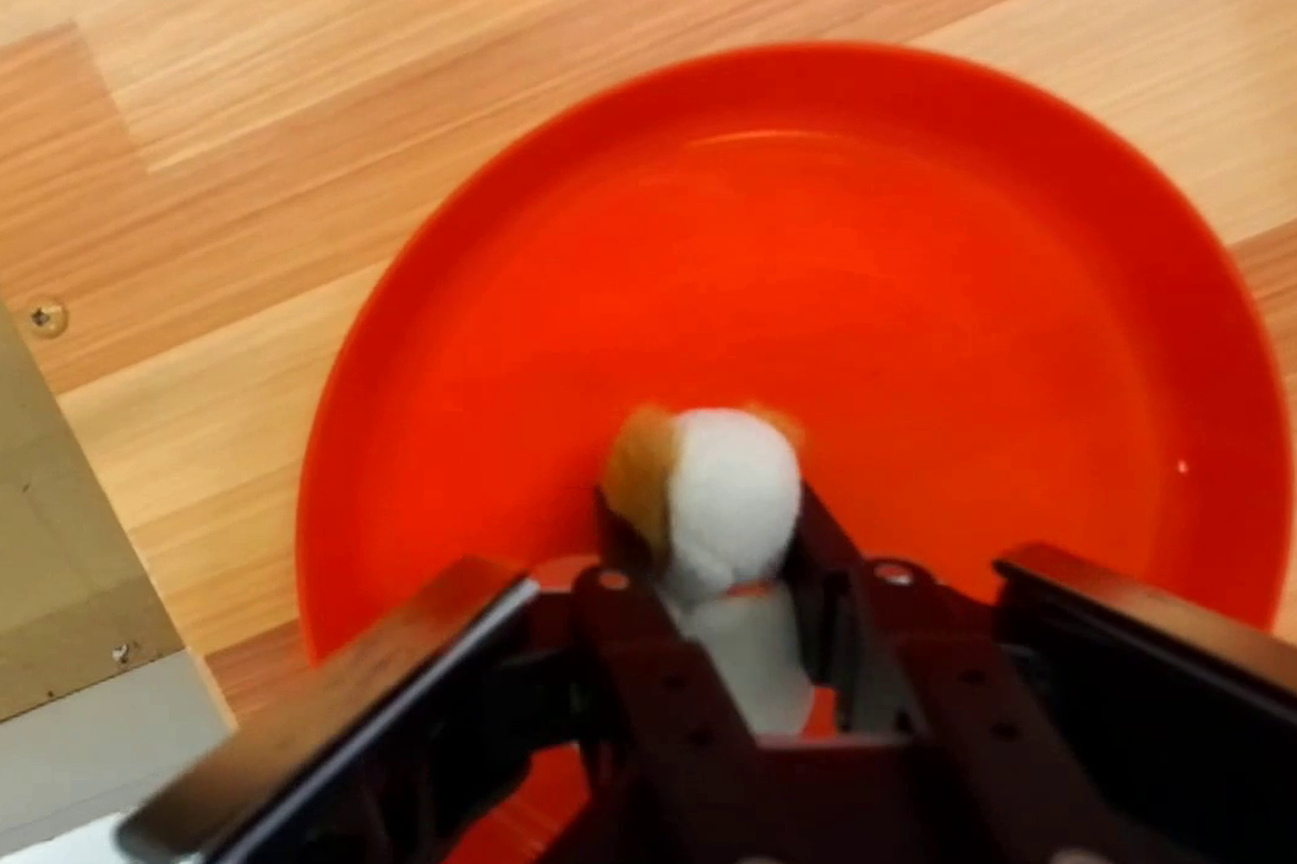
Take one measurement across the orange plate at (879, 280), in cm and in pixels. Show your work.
True size ≈ 16.8 cm
Opposite edges: (335, 360), (1264, 327)
Size in the image = √((1264 - 335)² + (360 - 327)²) = 930 px
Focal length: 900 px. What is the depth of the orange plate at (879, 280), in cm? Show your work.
Distance from the camera = focal length × true size / size in the image = 900 × 16.8 / 930 = 16.3 cm
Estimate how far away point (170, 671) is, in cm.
30.4
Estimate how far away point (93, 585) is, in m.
0.300
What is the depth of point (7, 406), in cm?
27.5
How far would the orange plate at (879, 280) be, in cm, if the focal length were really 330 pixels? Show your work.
Distance from the camera = focal length × true size / size in the image = 330 × 16.8 / 930 = 6.0 cm
